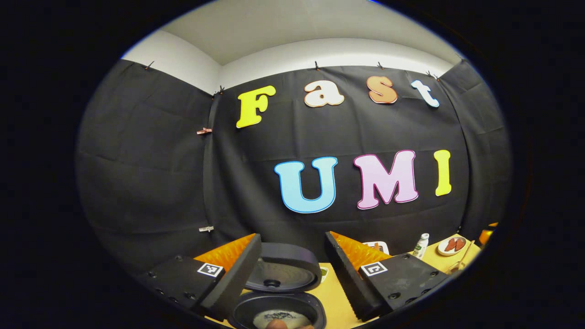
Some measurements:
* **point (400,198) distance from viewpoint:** 58.4 centimeters
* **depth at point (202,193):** 82.4 centimeters
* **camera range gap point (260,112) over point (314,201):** 16.4 centimeters
